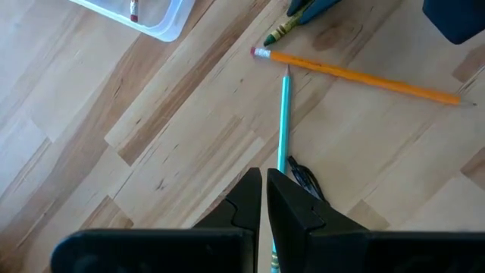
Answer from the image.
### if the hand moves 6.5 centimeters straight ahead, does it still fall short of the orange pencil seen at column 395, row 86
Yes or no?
Yes.

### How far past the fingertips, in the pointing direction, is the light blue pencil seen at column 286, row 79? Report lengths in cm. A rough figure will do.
13 centimeters from the fingertips.

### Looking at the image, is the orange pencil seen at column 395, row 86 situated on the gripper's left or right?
Right, judging by the image.

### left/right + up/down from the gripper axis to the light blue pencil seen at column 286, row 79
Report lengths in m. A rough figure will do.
Move 0.03 meters to the right and 0.03 meters up.

